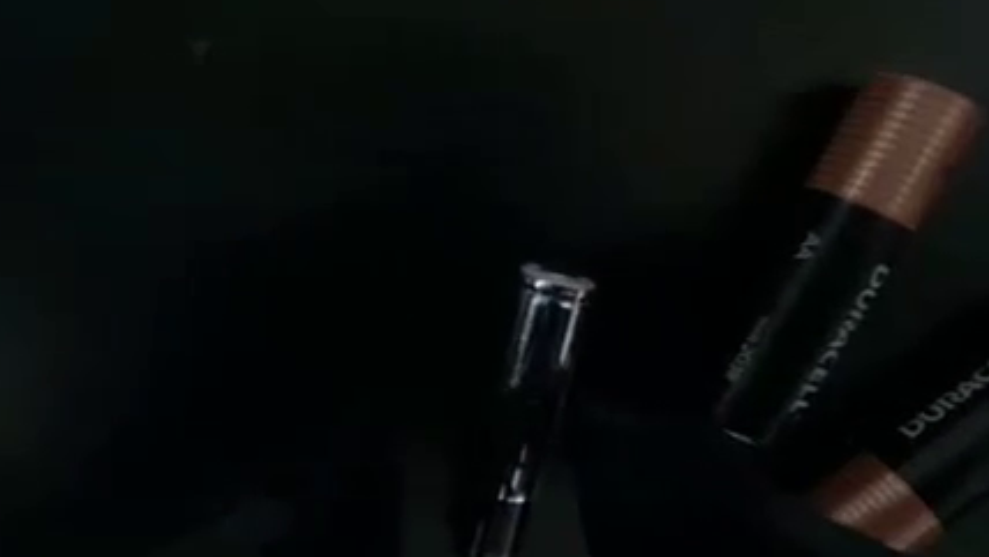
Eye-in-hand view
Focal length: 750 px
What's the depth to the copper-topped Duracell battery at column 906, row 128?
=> I'd say 9.1cm.
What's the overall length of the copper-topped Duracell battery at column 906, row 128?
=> Somewhere around 4.9cm.
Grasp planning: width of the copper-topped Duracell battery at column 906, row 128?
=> About 1.2cm, judging by the image.
